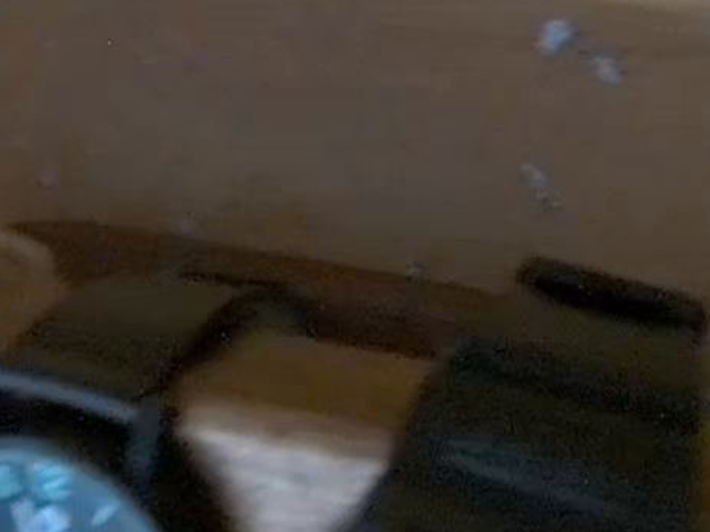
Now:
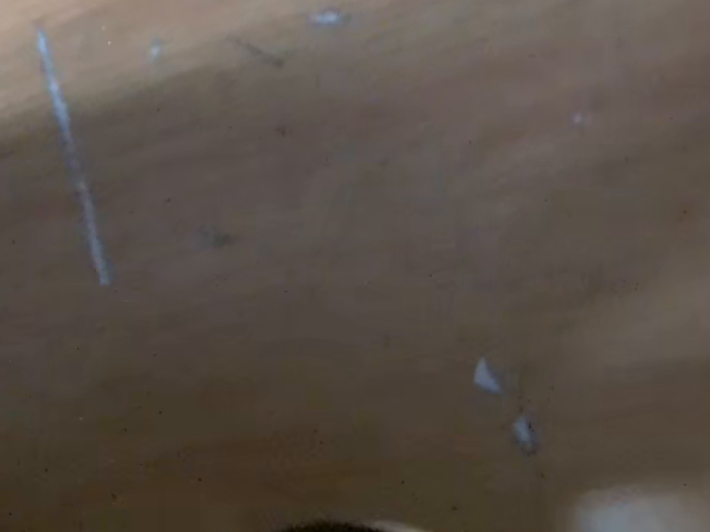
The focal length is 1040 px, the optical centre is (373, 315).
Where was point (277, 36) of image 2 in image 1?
out of view
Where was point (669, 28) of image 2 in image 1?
out of view
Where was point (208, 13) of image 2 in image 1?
out of view
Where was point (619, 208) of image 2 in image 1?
out of view
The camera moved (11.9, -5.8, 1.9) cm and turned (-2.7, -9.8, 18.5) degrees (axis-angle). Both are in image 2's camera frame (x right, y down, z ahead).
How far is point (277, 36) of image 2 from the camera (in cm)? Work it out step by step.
Same point in image 1: out of view, so can't triangulate
Estimated depth ≈ 12.0 cm
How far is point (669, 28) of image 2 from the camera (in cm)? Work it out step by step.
Same point in image 1: out of view, so can't triangulate
Estimated depth ≈ 10.2 cm
